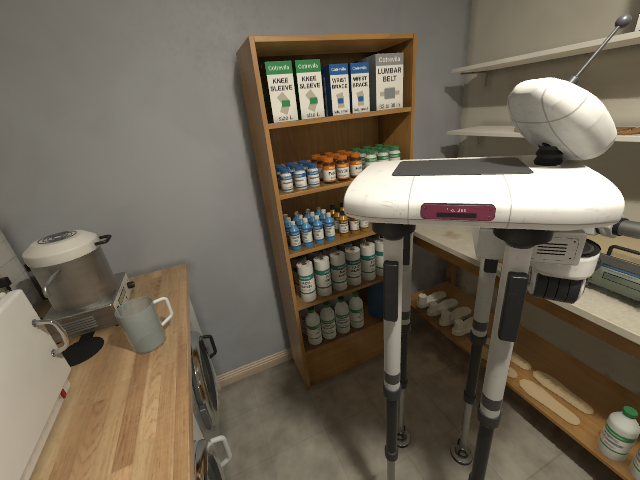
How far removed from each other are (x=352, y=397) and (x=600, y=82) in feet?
6.465

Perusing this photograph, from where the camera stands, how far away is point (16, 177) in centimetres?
114.7

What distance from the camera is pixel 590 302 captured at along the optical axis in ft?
3.345

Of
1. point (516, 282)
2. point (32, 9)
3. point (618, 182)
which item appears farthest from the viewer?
point (618, 182)

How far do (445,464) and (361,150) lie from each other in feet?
5.153

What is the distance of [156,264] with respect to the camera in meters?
1.470

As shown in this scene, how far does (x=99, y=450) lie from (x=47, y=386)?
0.206m

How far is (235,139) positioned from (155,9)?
55.3 centimetres

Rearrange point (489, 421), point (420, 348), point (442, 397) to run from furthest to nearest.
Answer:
point (420, 348)
point (442, 397)
point (489, 421)

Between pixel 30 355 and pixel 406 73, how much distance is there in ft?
5.522

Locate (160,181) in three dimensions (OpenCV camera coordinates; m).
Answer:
(-0.745, -0.273, 1.351)

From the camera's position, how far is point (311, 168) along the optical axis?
1.345 m

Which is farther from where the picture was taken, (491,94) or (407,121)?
(491,94)

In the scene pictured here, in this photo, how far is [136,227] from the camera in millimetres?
1377

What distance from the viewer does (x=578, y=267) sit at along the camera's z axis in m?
0.663

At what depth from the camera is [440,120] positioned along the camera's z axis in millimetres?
1865

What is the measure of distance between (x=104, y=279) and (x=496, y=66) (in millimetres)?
2019

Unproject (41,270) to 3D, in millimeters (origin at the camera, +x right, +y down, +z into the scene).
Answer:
(-931, 102, 966)

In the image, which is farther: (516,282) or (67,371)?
(67,371)

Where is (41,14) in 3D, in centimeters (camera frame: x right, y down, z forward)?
(-98.9, -80.0, 102.7)

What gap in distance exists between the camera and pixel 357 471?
1.369 meters

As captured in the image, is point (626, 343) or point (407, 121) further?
point (407, 121)

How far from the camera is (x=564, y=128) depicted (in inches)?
22.09
